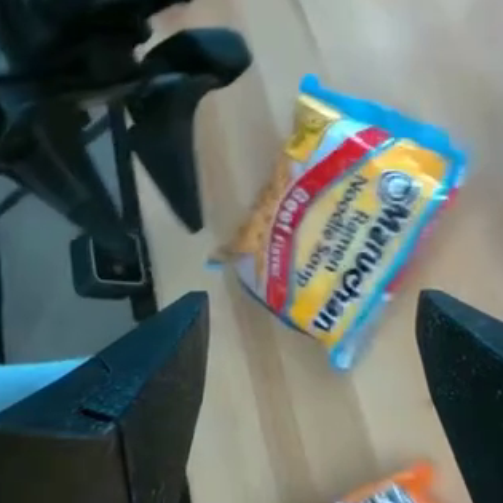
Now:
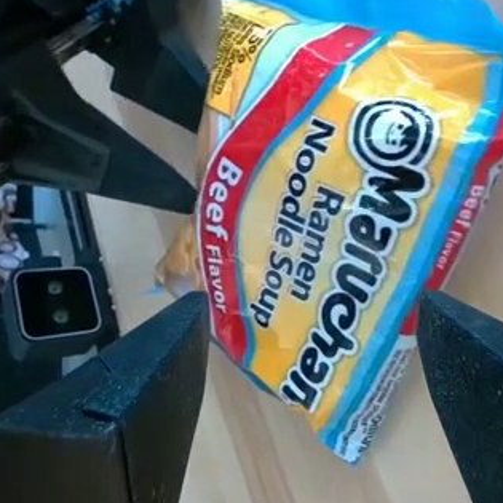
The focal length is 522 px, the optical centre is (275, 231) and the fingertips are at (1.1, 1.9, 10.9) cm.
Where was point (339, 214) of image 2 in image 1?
[364, 225]
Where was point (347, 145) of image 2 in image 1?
[374, 190]
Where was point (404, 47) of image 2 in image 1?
[406, 146]
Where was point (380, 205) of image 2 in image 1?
[387, 222]
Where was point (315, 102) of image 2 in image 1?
[358, 165]
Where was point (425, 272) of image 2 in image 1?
[406, 262]
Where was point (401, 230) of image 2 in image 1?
[395, 236]
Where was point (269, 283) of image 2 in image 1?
[311, 261]
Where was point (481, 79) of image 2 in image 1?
[443, 170]
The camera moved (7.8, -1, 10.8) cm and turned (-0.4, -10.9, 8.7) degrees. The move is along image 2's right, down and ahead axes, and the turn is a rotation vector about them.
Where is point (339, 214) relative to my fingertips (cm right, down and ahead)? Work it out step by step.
Same point in image 1: (364, 225)
Lens distortion: small
Corrected for the turn = (364, 225) rotated by (0.4, 10.9, -8.7) degrees = (468, 199)
Parallax in x = 468 − 339 = 129 px
Pixels from centre = 468 − 275 = 193 px
Depth = (focal length × move right − pixels from centre × move ahead) / parallax = (522 × 7.8 − 193 × 10.8) / 129 = (4071.6 − 2084.4) / 129 = 1987.2 / 129 = 15.4 cm
Right of the camera = (x − centre x) × depth / focal length = (339 − 275) × 15.4 / 522 = 1.9 cm
Down from the camera = (y − centre y) × depth / focal length = (214 − 231) × 15.4 / 522 = -0.5 cm
Offset = (right, down, depth) − fingertips = (1.9, -0.5, 15.4) − (1.1, 1.9, 10.9) = (0.8, -2.4, 4.5) cm
Would the fingertips close on that exact spot? no
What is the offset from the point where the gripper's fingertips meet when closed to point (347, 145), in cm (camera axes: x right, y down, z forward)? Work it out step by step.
Same point in image 1: (374, 190)
Lens distortion: small
Corrected for the turn = (374, 190) rotated by (0.4, 10.9, -8.7) degrees = (474, 161)
Parallax in x = 474 − 347 = 127 px
Pixels from centre = 474 − 275 = 199 px
Depth = (focal length × move right − pixels from centre × move ahead) / parallax = (522 × 7.8 − 199 × 10.8) / 127 = (4071.6 − 2149.2) / 127 = 1922.4 / 127 = 15.1 cm
Right of the camera = (x − centre x) × depth / focal length = (347 − 275) × 15.1 / 522 = 2.1 cm
Down from the camera = (y − centre y) × depth / focal length = (145 − 231) × 15.1 / 522 = -2.5 cm
Offset = (right, down, depth) − fingertips = (2.1, -2.5, 15.1) − (1.1, 1.9, 10.9) = (1.0, -4.4, 4.2) cm
Would the fingertips close on that exact spot? no
